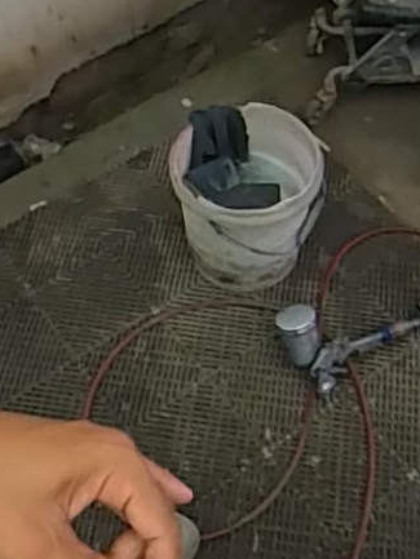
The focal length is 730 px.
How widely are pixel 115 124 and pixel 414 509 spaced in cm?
121.2

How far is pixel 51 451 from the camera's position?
347 mm

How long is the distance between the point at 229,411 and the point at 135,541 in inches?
45.52

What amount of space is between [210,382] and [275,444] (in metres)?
0.189

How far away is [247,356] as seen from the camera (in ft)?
5.109

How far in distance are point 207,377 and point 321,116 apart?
2.572ft

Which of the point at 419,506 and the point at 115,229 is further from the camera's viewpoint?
the point at 115,229

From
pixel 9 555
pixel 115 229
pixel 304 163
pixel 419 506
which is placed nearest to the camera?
pixel 9 555

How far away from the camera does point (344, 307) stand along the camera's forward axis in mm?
1609

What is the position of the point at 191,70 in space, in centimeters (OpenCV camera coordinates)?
(-5.5, -64.2, 224.4)

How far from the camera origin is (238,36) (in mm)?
2220

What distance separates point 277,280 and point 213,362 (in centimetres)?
24.0

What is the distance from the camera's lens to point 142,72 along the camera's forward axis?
86.62 inches

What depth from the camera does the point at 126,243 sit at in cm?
172.8

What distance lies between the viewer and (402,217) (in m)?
1.741

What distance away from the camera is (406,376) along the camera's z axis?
1.520m

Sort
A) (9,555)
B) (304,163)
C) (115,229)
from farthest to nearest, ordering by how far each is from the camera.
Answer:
(115,229) > (304,163) > (9,555)

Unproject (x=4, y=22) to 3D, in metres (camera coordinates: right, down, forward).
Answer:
(-0.494, -0.619, 1.769)

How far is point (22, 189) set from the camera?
1.833 m

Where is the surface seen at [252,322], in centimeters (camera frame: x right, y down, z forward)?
(9.3, 9.2, 159.0)

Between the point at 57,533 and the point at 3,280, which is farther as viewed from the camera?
the point at 3,280

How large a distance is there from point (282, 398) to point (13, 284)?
670 mm
